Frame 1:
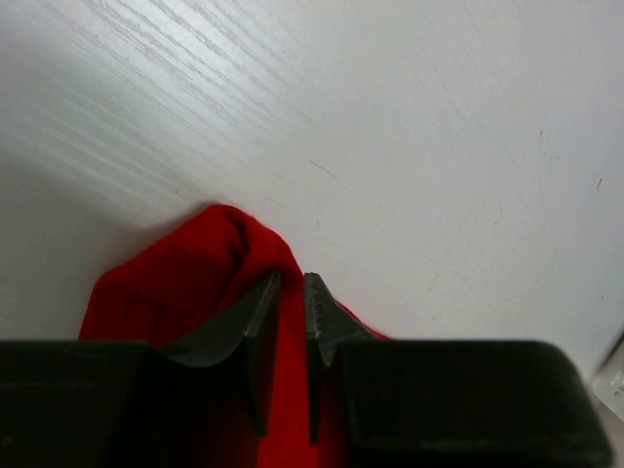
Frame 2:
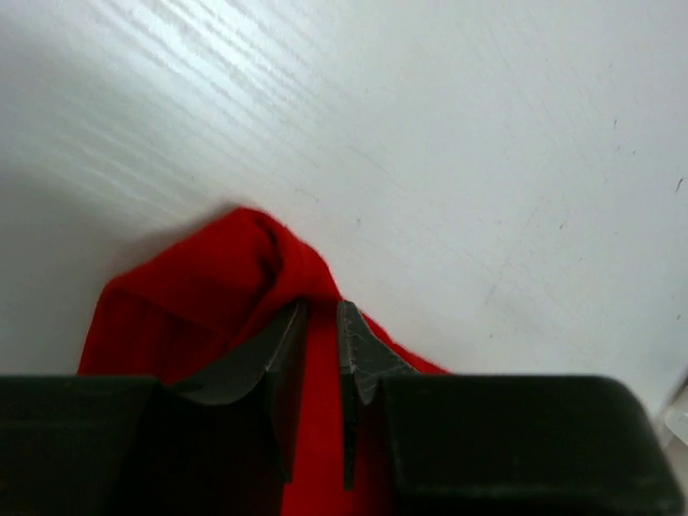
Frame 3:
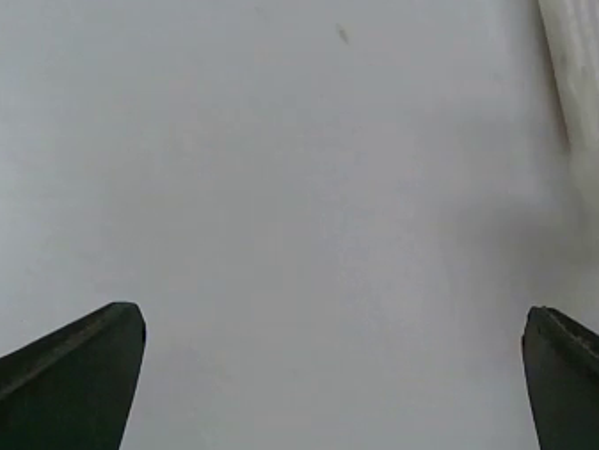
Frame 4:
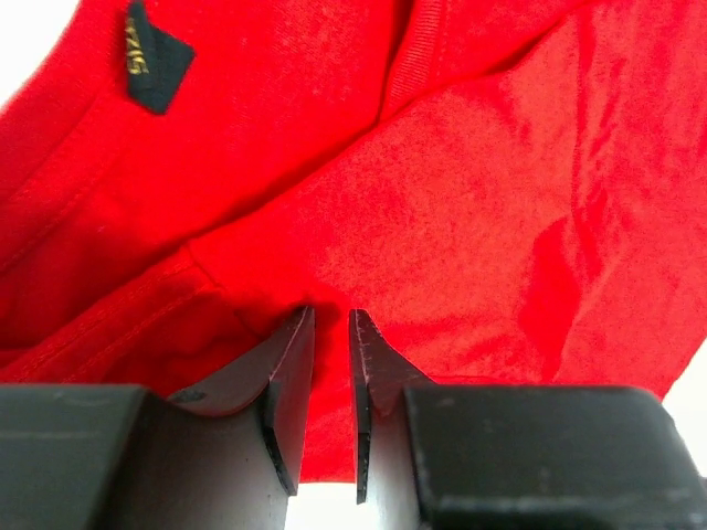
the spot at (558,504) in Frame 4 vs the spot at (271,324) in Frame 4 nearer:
The spot at (558,504) in Frame 4.
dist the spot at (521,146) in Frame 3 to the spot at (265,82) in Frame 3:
21 cm.
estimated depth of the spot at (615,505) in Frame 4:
3 cm.
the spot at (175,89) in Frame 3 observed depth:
33 cm.
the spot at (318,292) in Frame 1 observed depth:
12 cm.
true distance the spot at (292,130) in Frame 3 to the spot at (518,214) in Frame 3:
19 cm.
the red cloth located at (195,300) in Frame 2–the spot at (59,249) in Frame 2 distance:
4 cm.
